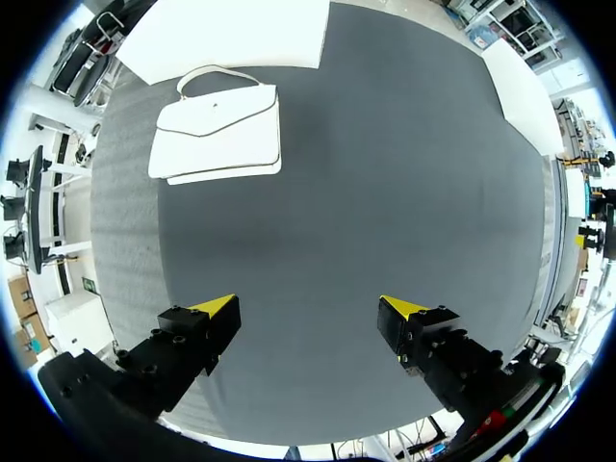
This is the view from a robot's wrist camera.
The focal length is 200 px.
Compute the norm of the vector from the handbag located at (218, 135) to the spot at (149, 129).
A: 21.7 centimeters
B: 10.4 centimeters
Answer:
A
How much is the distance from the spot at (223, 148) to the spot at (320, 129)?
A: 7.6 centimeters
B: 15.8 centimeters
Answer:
B
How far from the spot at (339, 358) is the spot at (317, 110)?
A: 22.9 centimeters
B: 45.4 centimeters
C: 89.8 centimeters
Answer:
B
